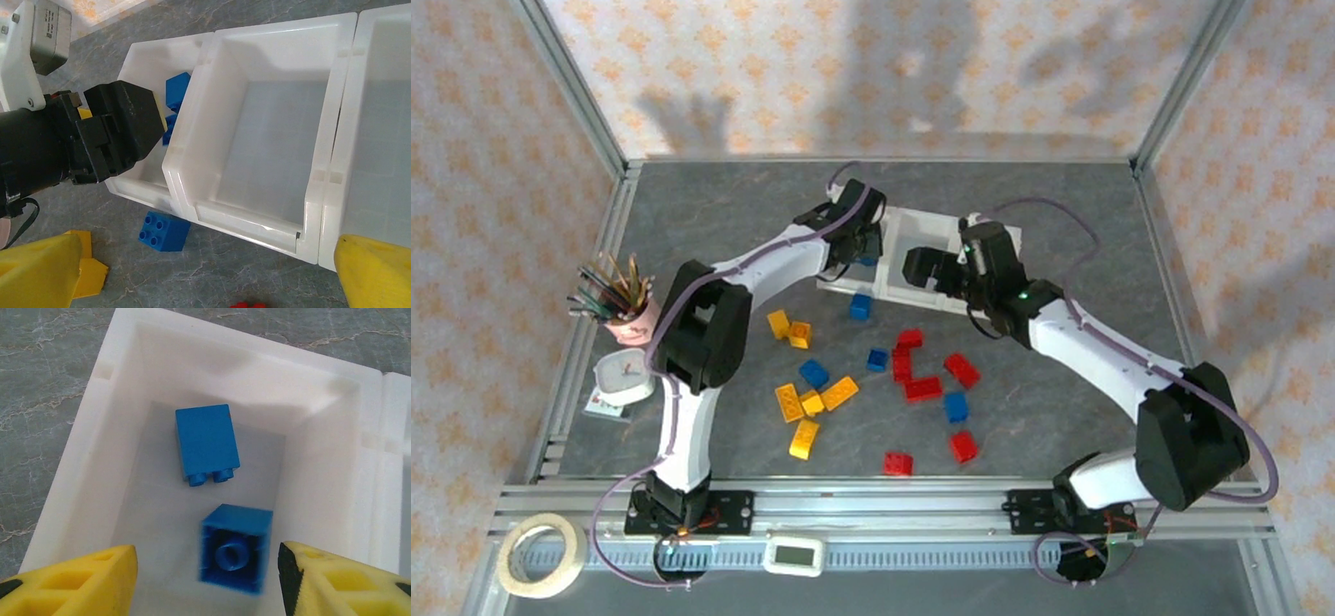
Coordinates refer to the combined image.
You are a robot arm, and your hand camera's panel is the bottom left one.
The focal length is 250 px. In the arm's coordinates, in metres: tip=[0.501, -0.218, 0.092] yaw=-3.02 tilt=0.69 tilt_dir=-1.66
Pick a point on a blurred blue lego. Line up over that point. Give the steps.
Blurred blue lego: at (232, 548)
Going straight down, the gripper lands at: (188, 540)
Gap right in the image ≈ 0.017 m
Gap up in the image ≈ 0.000 m
Image right, in the arm's axes = (cos(yaw), sin(yaw)) = (cos(-3.02), sin(-3.02)) = (-0.993, -0.121)
Image up, in the arm's axes = (-sin(yaw), cos(yaw)) = (0.121, -0.993)
Move = gap right × image right + gap up × image up = 0.017 × (-0.993, -0.121) + 0.000 × (0.121, -0.993) = (-0.017, -0.002) m
Target = tip + move = (0.501, -0.218) + (-0.017, -0.002) = (0.484, -0.220) m
Length of the move = √((-0.017)² + (-0.002)²) = 0.017 m
Lined up to begin with (within 0.02 m)? 0.017 < 0.02, so yes
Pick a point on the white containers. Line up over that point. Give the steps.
White containers: at (121, 385)
Going straight down, the gripper lands at: (188, 540)
Gap right in the image ≈ -0.034 m
Gap up in the image ≈ 0.067 m
Image right, in the arm's axes = (cos(yaw), sin(yaw)) = (cos(-3.02), sin(-3.02)) = (-0.993, -0.121)
Image up, in the arm's axes = (-sin(yaw), cos(yaw)) = (0.121, -0.993)
Move = gap right × image right + gap up × image up = -0.034 × (-0.993, -0.121) + 0.067 × (0.121, -0.993) = (0.042, -0.062) m
Target = tip + move = (0.501, -0.218) + (0.042, -0.062) = (0.543, -0.280) m
Length of the move = √(0.042² + (-0.062)²) = 0.075 m
Lined up to begin with (within 0.02 m)? 0.075 ≥ 0.02, so no
